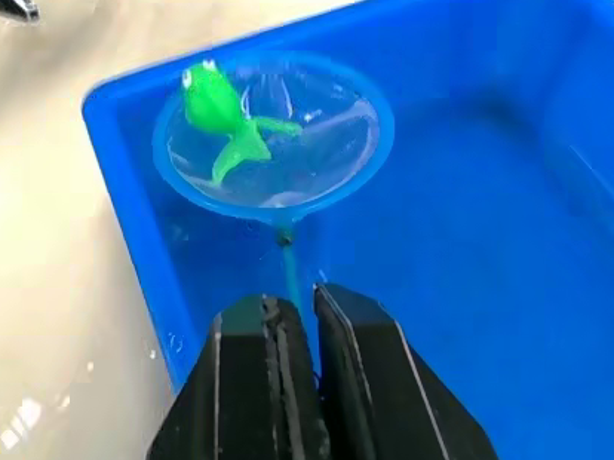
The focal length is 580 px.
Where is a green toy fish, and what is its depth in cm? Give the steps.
Location: (211, 100)
Opposite edges: (211, 61), (260, 161)
Apparent span = sqrt((260 - 211)^2 + (161 - 61)^2) = 111 px
True span ≈ 3.4 cm
Distance = focal length * true span / apparent span = 580 * 3.4 / 111 = 17.8 cm
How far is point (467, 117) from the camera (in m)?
0.256
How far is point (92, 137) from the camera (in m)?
0.200
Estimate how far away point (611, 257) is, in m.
0.213
